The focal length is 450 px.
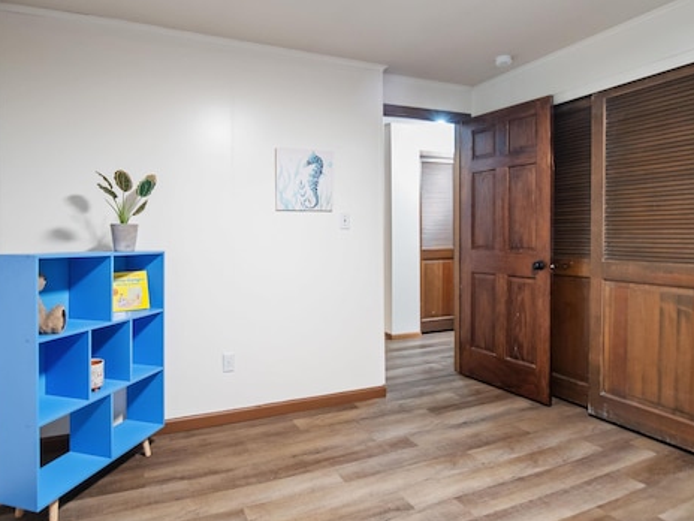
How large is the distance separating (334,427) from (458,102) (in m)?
2.76

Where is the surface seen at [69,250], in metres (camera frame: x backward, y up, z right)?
(-2.39, 0.06, -1.55)

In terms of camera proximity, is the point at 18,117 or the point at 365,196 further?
the point at 365,196

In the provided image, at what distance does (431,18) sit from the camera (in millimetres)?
2522

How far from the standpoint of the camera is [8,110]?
2.22 meters

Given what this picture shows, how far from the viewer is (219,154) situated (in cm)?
274

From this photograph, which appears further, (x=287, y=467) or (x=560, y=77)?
(x=560, y=77)

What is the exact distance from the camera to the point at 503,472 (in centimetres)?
235

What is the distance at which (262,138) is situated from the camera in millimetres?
2863

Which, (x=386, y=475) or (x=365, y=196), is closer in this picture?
(x=386, y=475)

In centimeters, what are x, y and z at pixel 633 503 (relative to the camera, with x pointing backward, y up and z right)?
(-210, -106, 125)

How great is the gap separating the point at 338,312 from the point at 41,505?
196 cm

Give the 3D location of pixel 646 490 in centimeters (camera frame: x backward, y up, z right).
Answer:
(-222, -106, 138)

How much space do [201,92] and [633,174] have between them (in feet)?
8.74

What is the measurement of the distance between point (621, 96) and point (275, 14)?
2.14 m

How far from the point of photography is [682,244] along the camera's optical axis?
2550 millimetres

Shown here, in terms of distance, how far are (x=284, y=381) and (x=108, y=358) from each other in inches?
45.6

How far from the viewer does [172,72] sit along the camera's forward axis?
259 cm

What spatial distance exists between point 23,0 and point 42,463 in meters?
2.37

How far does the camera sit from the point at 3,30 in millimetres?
2196

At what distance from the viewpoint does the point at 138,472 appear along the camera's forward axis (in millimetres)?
2231
